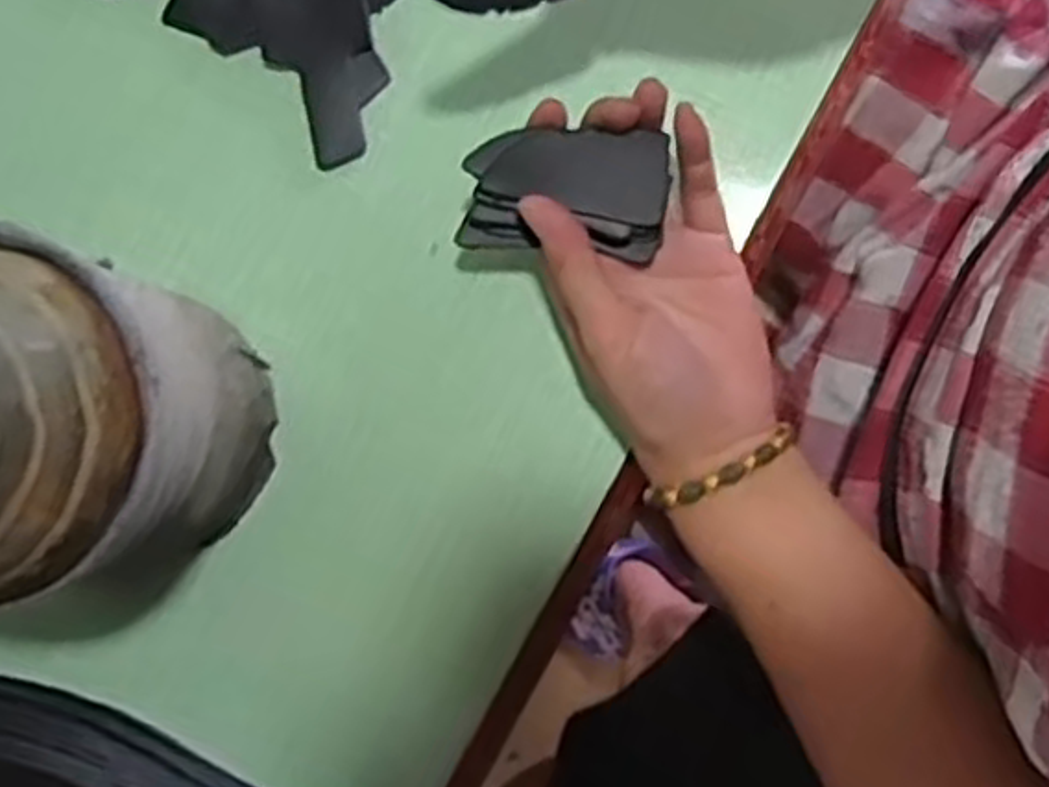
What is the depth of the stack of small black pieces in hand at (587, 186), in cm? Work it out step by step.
Edge pixels: (464, 171), (672, 189)
Physical span ≈ 7.8 cm
Span in the image = √((672 - 464)² + (189 - 171)²) = 209 px
Focal length ≈ 1110 px
Distance from the camera = focal length · physical span / span in the image = 1110 · 7.8 / 209 = 41.4 cm
